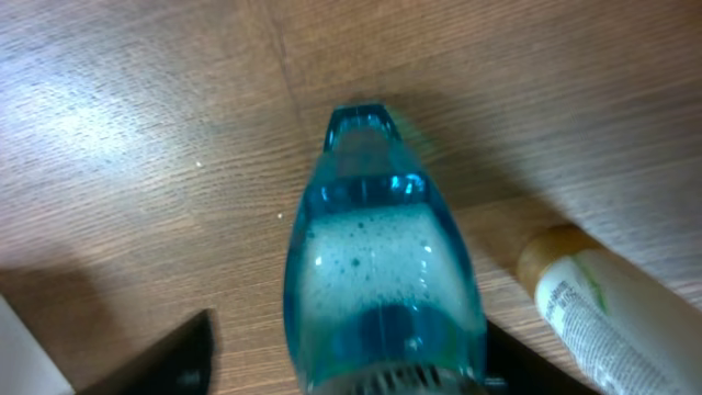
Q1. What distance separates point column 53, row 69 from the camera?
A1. That's 6.8in.

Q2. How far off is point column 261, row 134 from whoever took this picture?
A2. 7.2in from the camera.

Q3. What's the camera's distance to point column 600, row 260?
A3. 6.4in, roughly.

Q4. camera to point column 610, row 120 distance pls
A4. Somewhere near 6.9in.

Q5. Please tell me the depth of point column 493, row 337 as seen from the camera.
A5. Looks like 3.2in.

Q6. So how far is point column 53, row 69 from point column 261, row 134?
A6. About 4.2in.

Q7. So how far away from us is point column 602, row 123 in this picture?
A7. About 7.0in.

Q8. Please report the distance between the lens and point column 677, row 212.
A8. Approximately 7.6in.

